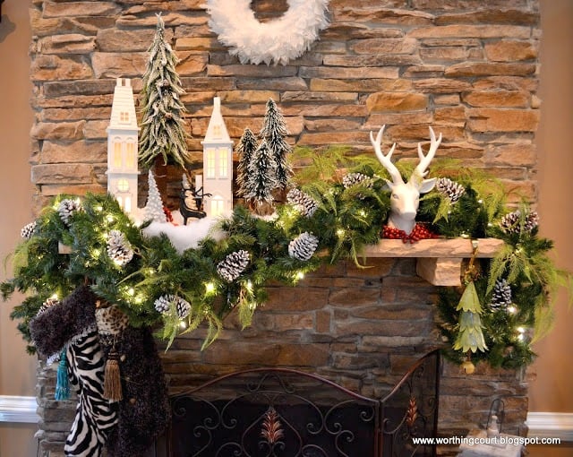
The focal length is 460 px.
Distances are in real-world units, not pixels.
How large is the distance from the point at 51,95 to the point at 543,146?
7.32ft

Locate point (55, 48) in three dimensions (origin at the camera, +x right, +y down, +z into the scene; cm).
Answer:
(-99, -77, 196)

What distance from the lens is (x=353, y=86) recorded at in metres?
1.93

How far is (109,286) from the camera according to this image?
1523 millimetres

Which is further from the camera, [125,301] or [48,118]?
[48,118]

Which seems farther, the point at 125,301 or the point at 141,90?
the point at 141,90

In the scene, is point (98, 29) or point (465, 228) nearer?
point (465, 228)

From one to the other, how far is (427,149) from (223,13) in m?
1.02

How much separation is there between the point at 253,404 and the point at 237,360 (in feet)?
0.83

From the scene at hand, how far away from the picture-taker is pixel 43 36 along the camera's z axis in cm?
197

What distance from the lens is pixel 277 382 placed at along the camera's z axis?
72.8 inches

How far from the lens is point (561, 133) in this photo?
2.14 meters

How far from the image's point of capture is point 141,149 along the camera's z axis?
1745 mm

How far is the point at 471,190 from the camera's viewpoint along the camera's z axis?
169 centimetres

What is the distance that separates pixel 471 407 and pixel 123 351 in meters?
1.42

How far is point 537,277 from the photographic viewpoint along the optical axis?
1.64 meters

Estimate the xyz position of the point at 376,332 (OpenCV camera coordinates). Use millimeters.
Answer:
(387, 449, 1967)

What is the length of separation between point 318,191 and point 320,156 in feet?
0.99

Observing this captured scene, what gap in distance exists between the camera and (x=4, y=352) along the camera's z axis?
2254mm

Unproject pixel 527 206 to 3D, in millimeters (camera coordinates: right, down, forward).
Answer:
(911, -83, 1727)

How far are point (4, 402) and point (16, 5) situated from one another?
192cm
